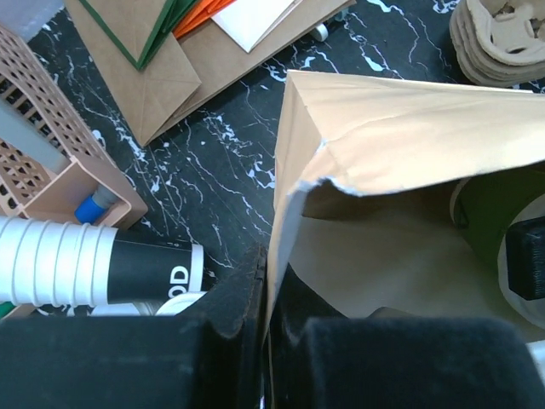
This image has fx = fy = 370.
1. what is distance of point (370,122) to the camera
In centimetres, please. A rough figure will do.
9 centimetres
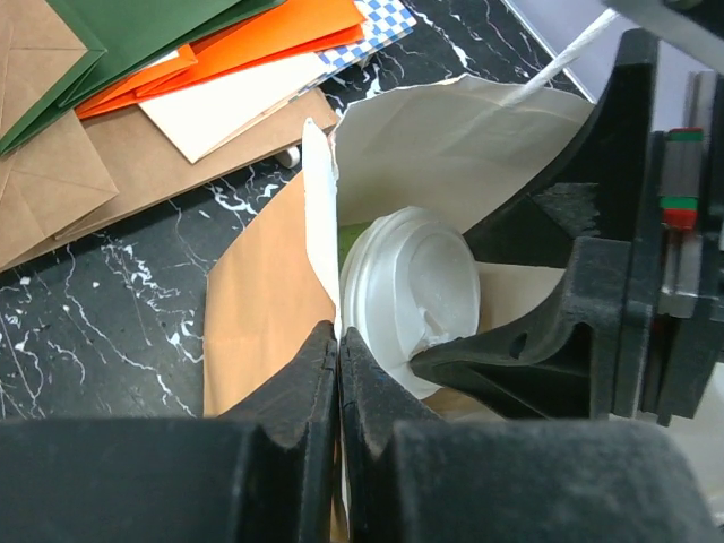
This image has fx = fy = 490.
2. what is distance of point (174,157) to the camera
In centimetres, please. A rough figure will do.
38 centimetres
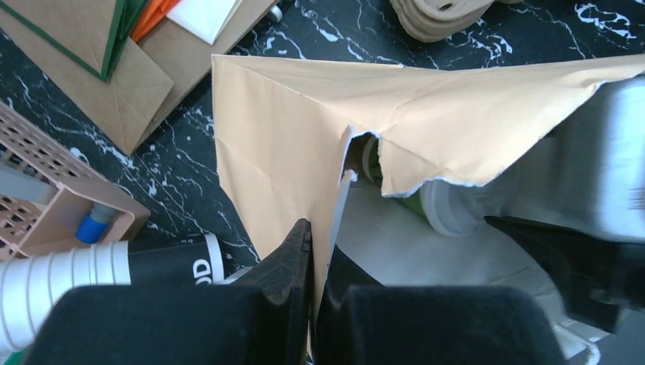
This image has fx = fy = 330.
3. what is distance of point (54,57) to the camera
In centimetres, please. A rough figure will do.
40 centimetres
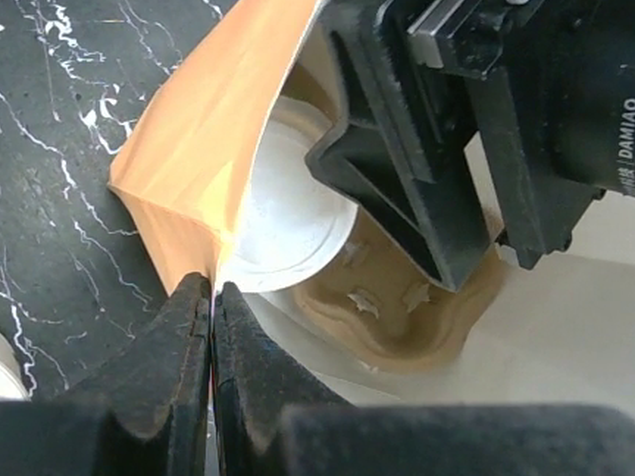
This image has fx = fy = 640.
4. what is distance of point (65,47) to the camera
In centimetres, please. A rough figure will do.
36 centimetres
